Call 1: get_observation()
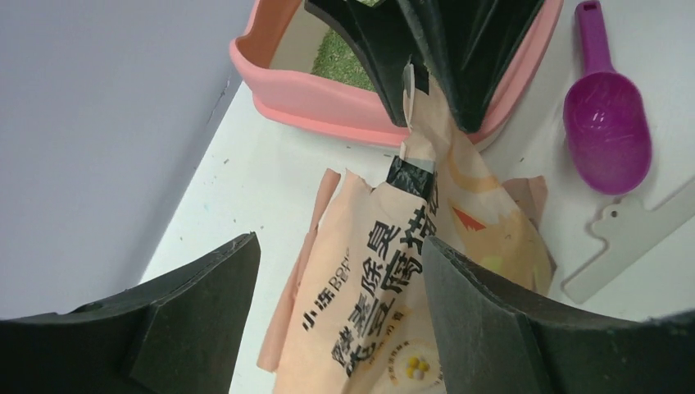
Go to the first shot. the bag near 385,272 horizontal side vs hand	right
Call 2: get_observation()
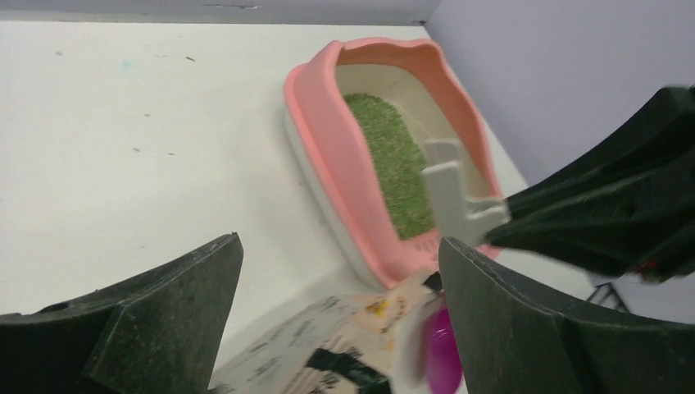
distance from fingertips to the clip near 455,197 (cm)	8.4
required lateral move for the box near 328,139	left
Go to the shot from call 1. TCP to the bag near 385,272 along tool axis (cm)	2.1
